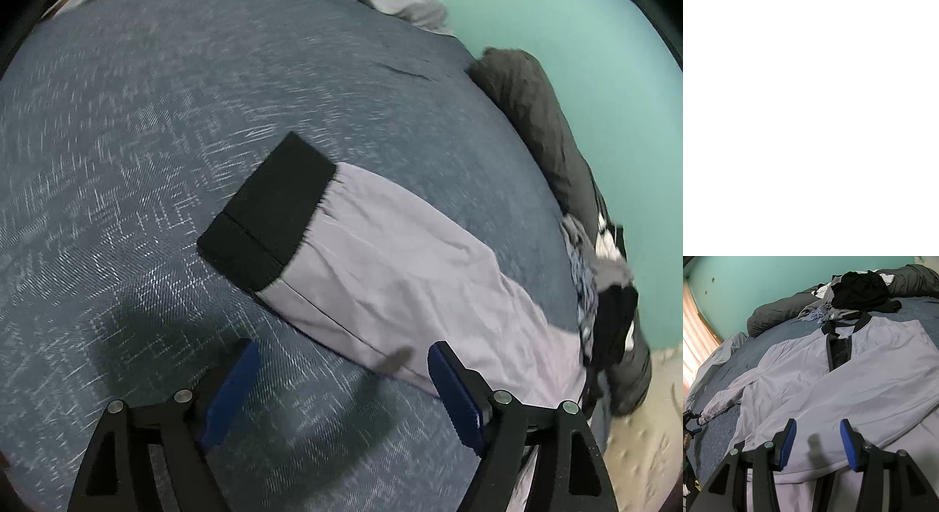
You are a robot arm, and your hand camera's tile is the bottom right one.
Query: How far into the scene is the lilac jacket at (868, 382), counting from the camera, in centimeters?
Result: 18.0 cm
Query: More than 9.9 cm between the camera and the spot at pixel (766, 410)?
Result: yes
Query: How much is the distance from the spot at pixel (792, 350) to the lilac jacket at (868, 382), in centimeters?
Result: 25.8 cm
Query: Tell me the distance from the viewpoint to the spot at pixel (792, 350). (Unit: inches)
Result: 14.3 in
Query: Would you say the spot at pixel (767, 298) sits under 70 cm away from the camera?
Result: no
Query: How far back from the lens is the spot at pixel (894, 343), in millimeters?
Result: 211 mm
